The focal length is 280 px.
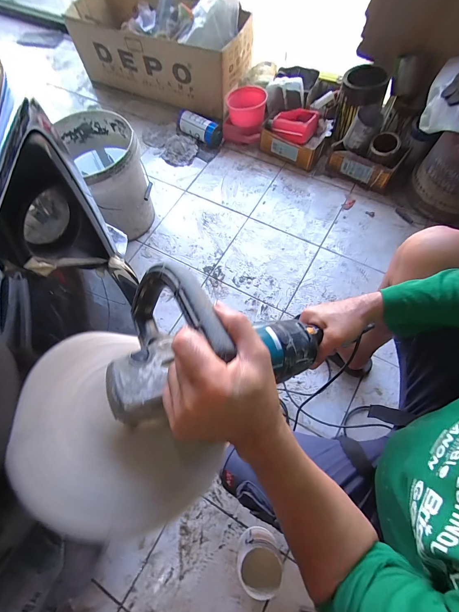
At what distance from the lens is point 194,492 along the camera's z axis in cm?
29.8

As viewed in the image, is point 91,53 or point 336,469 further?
point 91,53

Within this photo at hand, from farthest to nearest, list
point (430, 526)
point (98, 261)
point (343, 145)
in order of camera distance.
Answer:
1. point (343, 145)
2. point (98, 261)
3. point (430, 526)

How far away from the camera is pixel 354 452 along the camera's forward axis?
0.501 meters

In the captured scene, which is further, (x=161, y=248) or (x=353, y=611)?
(x=161, y=248)

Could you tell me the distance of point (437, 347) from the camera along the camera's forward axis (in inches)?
18.53

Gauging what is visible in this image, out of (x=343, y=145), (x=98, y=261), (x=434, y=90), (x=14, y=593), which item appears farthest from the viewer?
(x=343, y=145)

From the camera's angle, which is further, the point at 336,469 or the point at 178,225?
the point at 178,225

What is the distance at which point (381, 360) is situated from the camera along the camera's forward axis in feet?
2.839

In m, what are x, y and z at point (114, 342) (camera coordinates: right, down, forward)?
(-0.166, 0.054, 0.397)

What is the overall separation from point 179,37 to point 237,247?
95.8 cm

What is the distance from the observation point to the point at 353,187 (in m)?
1.090

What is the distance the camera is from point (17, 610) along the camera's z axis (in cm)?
31.9

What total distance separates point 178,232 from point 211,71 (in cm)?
63.9

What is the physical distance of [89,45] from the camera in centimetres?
127.2

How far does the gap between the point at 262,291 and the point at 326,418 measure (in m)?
0.448

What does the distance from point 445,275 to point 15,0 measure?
2548 millimetres

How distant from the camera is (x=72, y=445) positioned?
28.3 cm

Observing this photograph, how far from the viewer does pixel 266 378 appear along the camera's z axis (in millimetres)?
239

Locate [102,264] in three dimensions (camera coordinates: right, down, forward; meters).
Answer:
(-0.253, -0.078, 0.557)

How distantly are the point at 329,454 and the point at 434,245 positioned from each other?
40.3 cm

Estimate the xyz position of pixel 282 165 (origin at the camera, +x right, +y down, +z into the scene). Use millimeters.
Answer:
(213, -569, 1198)

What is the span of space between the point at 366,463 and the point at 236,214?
93.3 centimetres
